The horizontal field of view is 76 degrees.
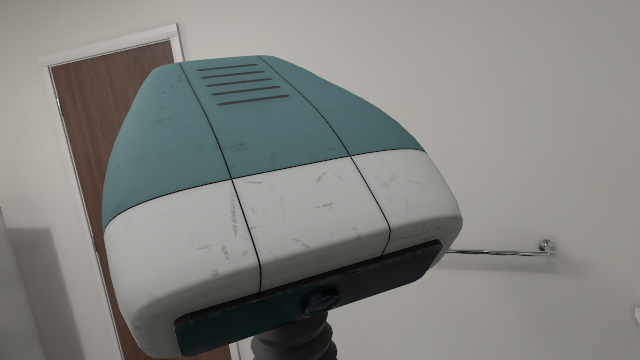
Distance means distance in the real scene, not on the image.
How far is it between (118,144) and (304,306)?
14.9 centimetres

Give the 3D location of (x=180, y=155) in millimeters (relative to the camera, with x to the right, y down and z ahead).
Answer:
(-78, -14, 233)

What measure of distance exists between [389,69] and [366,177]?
1272 mm

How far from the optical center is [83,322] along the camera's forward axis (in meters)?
2.478

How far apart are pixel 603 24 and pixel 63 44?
221.9 cm

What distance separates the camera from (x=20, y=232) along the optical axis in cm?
251.0

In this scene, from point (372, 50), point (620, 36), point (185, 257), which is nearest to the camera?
point (185, 257)

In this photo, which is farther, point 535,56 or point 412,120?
point 412,120

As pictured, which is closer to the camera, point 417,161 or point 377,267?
point 377,267

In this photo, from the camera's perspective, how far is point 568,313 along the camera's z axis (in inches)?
54.90

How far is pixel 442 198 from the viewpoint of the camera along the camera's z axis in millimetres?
245

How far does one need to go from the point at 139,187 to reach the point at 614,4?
1400 millimetres

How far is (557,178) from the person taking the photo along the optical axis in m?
1.311

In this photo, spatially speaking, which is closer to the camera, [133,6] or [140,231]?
[140,231]

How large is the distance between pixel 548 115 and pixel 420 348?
990 millimetres

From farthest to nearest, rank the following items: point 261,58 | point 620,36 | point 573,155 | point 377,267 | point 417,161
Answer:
point 573,155 > point 620,36 > point 261,58 > point 417,161 > point 377,267

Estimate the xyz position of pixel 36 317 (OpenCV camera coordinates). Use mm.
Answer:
(-1824, 885, 2663)

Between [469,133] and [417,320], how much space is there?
753mm

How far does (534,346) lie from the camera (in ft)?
4.807

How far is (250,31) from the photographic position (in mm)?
1604

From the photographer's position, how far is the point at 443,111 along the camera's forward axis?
1397mm

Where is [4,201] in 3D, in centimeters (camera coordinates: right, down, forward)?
(-190.5, 13.0, 249.9)

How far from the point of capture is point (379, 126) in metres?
0.277
